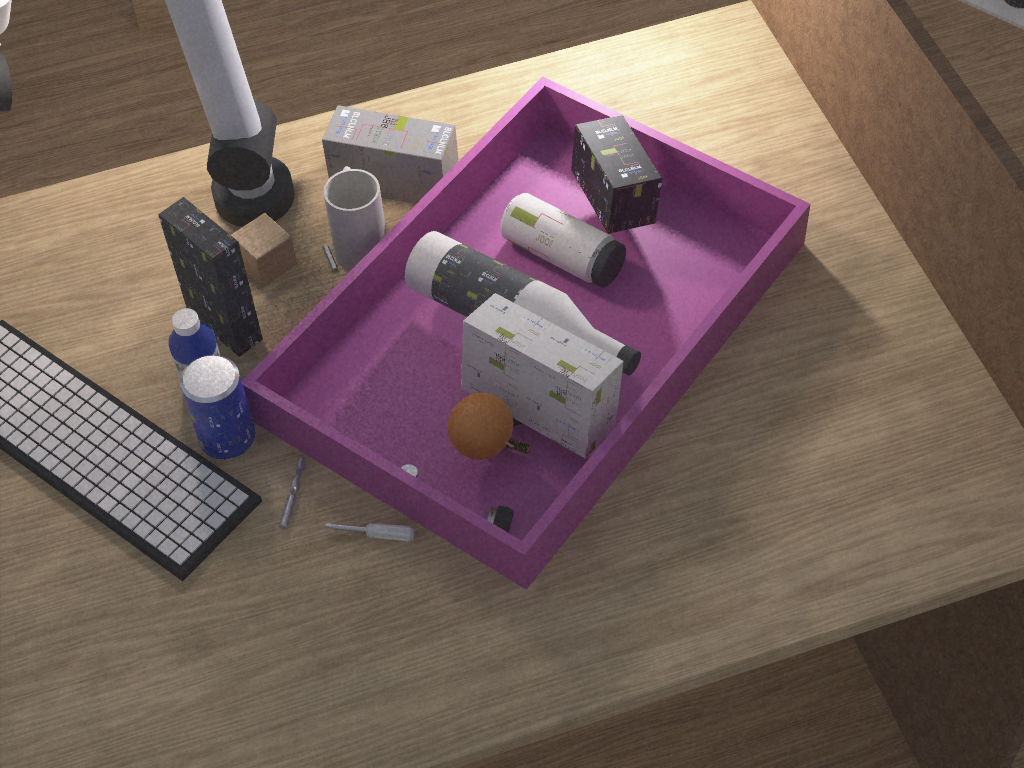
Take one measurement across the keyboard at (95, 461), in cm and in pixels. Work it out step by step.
True size ≈ 13.2 cm
Endpoints: (70, 499), (132, 409)
Size in the image = √((132 − 70)² + (499 − 409)²) = 109 px
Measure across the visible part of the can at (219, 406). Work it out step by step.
True size ≈ 6.3 cm
Endpoints: (191, 416), (245, 398)
Size in the image = √((245 − 191)² + (416 − 398)²) = 57 px
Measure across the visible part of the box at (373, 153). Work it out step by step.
True size ≈ 16.6 cm
Endpoints: (323, 145), (452, 167)
Size in the image = √((452 − 323)² + (167 − 145)²) = 131 px
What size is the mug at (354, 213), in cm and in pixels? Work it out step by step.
True size ≈ 11.1 cm
Endpoints: (347, 167), (362, 257)
Size in the image = √((362 − 347)² + (257 − 167)²) = 91 px
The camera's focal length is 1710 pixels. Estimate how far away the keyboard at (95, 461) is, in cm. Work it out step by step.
Depth = focal length × true size ÷ size in the image = 1710 × 13.2 ÷ 109 = 207.1 cm
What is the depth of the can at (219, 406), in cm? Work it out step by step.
Depth = focal length × true size ÷ size in the image = 1710 × 6.3 ÷ 57 = 189.0 cm
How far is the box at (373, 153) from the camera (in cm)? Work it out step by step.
Depth = focal length × true size ÷ size in the image = 1710 × 16.6 ÷ 131 = 216.7 cm
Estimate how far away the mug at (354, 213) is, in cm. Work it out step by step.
Depth = focal length × true size ÷ size in the image = 1710 × 11.1 ÷ 91 = 208.6 cm
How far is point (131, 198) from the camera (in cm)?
223.7
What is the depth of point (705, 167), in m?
2.14
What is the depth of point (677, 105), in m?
2.30
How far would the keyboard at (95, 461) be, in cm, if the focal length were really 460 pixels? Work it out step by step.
Depth = focal length × true size ÷ size in the image = 460 × 13.2 ÷ 109 = 55.7 cm
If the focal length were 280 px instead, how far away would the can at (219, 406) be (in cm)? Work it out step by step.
Depth = focal length × true size ÷ size in the image = 280 × 6.3 ÷ 57 = 30.9 cm
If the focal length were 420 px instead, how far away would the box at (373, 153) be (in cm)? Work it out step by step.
Depth = focal length × true size ÷ size in the image = 420 × 16.6 ÷ 131 = 53.2 cm
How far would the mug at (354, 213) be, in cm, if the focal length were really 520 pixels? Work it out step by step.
Depth = focal length × true size ÷ size in the image = 520 × 11.1 ÷ 91 = 63.4 cm
